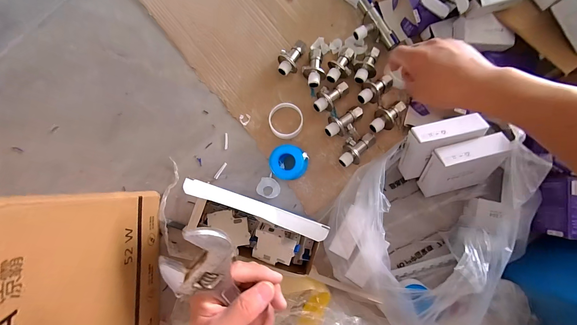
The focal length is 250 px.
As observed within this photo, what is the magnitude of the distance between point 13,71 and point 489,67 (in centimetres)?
78.6

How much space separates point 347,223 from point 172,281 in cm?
29.7

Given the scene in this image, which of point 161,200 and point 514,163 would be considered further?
point 161,200

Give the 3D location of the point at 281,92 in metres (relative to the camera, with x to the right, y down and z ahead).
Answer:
(-0.015, -0.143, 0.515)

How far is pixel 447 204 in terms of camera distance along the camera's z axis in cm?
47.9

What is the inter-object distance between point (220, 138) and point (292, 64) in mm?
205

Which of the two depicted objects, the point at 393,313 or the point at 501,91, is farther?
the point at 393,313

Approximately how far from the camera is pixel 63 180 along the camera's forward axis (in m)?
0.486

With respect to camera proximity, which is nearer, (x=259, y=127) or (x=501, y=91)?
(x=501, y=91)

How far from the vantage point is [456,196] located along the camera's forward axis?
0.477 metres

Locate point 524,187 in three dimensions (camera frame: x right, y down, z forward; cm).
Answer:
(35.6, 3.8, 38.0)

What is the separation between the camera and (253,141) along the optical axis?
50.6 cm

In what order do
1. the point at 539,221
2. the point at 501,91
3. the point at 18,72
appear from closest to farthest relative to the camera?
the point at 501,91
the point at 539,221
the point at 18,72

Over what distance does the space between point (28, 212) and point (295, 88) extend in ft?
1.407

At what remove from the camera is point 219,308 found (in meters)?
0.246

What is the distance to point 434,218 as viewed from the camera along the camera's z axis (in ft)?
1.562

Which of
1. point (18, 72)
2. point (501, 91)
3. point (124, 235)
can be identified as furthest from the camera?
point (18, 72)

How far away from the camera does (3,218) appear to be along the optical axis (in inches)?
8.65

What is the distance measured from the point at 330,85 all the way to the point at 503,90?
0.281 m

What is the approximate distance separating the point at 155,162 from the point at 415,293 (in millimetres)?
524

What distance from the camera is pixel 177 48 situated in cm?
52.2

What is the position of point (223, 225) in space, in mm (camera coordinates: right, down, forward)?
(-104, 101, 405)

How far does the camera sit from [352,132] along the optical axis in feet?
1.610
